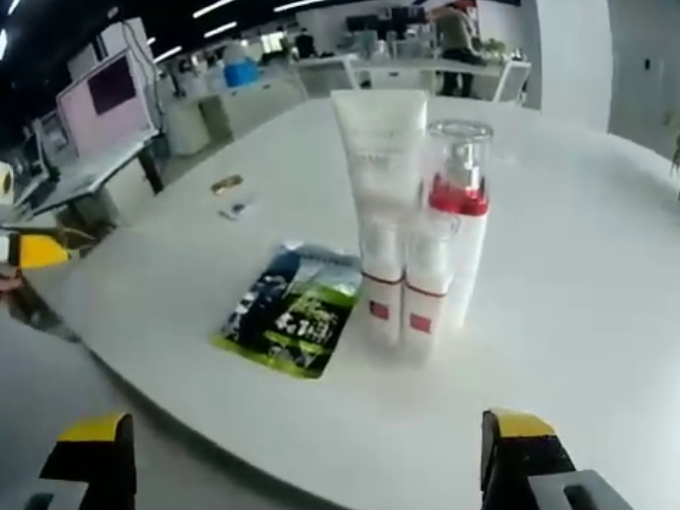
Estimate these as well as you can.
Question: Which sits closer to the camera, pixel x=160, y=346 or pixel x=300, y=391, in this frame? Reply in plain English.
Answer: Between pixel x=160, y=346 and pixel x=300, y=391, the one that comes first in depth is pixel x=300, y=391.

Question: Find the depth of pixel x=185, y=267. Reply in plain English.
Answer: The camera is separated from pixel x=185, y=267 by 37.4 centimeters.

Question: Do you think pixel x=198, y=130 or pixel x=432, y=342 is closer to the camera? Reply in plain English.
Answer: Measured from the camera, the closer of pixel x=198, y=130 and pixel x=432, y=342 is pixel x=432, y=342.

